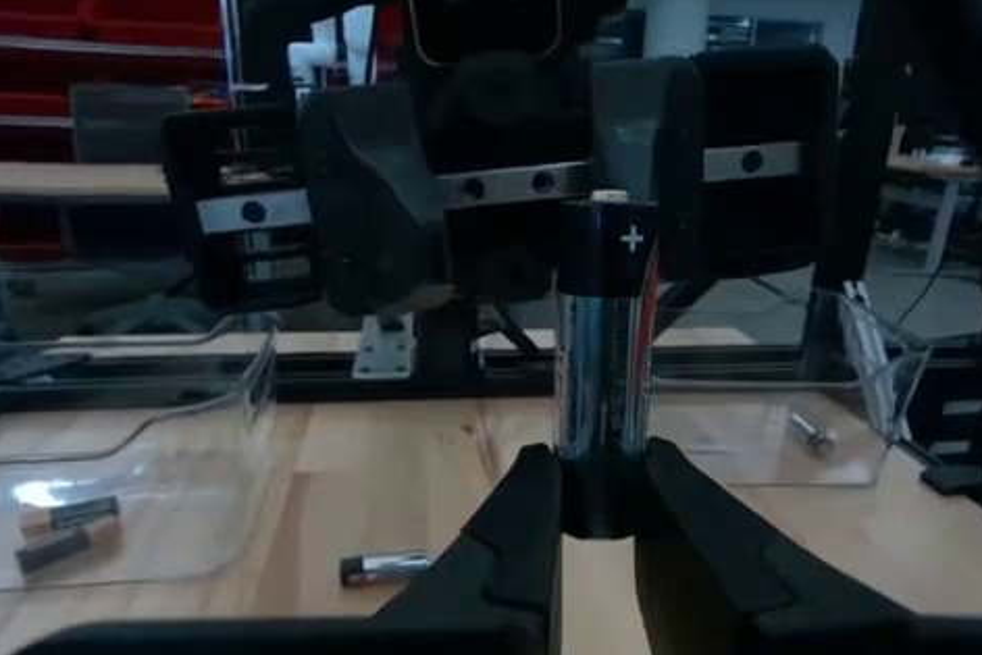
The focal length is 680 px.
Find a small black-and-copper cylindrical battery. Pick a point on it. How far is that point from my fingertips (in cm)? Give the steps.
Where the fingertips would meet: pixel (593, 477), depth ≈ 11.0 cm
Small black-and-copper cylindrical battery: pixel (94, 537), depth ≈ 34.6 cm
Forward = object depth - fingertip depth = 34.6 - 11.0 = 23.6 cm
Right of the fingertips ≈ -23.7 cm
Down from the fingertips ≈ 7.3 cm
Total distance = √(forward² + right² + down²) = √(23.6² + (-23.7)² + 7.3²) = 34.2 cm
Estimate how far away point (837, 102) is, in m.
0.184
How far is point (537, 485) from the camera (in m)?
0.087
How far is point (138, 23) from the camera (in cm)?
298.0
